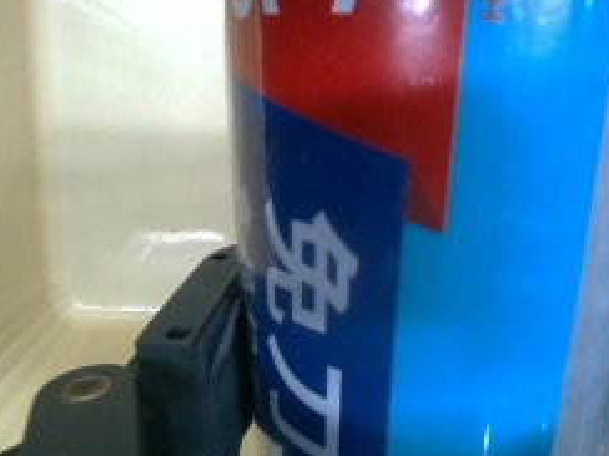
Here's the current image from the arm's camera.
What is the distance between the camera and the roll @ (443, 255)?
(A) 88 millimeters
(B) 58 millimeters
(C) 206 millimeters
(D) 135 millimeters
B
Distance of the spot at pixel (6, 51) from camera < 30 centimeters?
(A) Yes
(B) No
A
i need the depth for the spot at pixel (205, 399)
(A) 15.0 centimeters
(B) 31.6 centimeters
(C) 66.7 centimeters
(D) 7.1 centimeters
D
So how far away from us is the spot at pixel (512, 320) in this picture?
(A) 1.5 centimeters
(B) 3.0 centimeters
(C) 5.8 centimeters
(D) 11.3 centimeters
C
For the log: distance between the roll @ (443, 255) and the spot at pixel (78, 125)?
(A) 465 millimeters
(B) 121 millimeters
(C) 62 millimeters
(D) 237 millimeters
D
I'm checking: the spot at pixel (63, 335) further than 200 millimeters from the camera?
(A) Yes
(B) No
A
